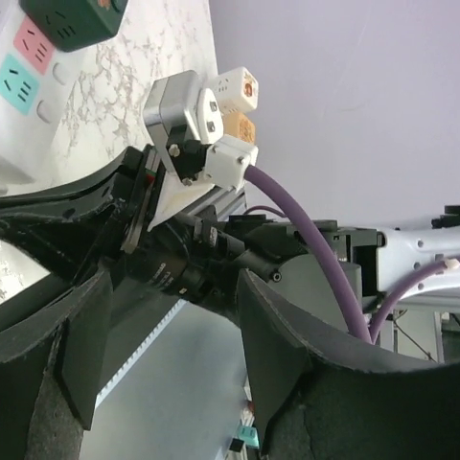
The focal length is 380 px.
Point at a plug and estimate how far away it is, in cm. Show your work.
Pixel: (236, 86)
Edge pixels: (226, 73), (246, 112)
Apparent span = sqrt((246 - 226)^2 + (112 - 73)^2) = 44 px
True span: about 7.3 cm
Distance = focal length * true span / apparent span = 380 * 7.3 / 44 = 63.0 cm
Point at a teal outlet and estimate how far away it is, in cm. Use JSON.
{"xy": [16, 85], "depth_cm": 28.4}
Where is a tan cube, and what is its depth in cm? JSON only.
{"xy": [239, 126], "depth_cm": 58.9}
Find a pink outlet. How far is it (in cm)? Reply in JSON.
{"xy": [32, 42], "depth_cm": 29.7}
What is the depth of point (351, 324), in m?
0.174
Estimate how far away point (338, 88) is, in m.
0.722
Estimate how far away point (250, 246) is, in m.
0.242
